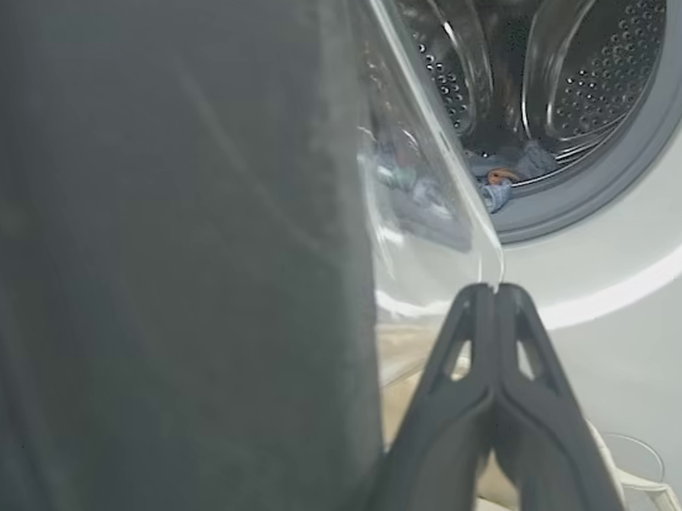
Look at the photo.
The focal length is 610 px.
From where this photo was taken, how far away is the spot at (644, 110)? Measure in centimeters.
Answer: 38.0 centimetres.
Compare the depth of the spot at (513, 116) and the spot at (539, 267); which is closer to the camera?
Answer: The spot at (539, 267).
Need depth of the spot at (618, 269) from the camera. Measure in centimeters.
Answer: 45.6 centimetres.
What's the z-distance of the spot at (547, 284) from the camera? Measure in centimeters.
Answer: 48.8 centimetres.
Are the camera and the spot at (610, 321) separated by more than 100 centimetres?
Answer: Nope.
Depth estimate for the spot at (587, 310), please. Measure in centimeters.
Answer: 47.2 centimetres.
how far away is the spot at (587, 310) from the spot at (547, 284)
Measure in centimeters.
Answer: 4.0 centimetres.
